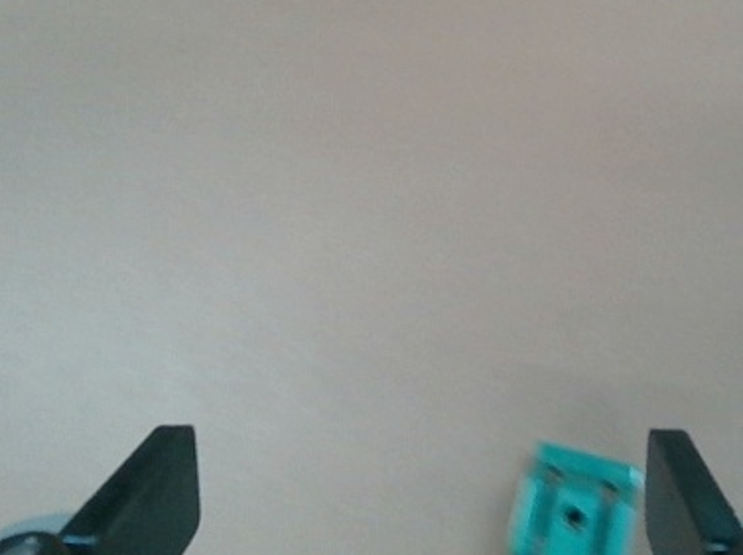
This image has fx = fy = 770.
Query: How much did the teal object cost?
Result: Can't tell from the photo
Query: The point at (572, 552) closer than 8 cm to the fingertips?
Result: No
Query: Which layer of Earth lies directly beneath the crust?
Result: The mantle
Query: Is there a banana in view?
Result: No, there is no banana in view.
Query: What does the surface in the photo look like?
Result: A plain, pale grey surface
